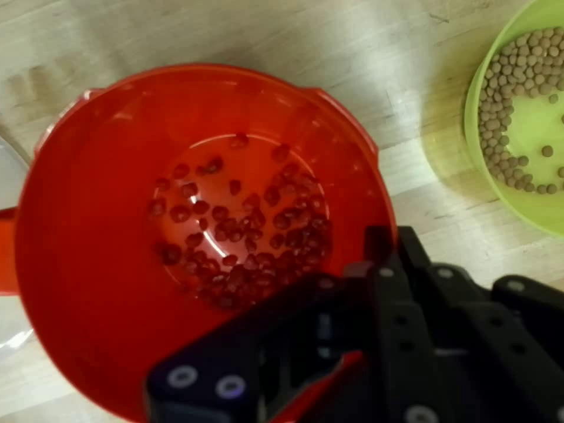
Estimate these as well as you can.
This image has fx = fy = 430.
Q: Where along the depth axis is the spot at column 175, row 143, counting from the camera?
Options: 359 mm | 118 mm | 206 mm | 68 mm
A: 206 mm
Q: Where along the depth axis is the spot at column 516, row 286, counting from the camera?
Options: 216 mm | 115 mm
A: 115 mm
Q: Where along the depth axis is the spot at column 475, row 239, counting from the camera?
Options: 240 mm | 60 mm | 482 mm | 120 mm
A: 240 mm
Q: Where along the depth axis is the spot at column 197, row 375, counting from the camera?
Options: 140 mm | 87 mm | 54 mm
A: 87 mm
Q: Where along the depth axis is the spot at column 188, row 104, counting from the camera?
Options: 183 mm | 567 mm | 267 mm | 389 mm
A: 183 mm
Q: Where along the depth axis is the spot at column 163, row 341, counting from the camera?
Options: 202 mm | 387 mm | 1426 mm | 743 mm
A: 202 mm
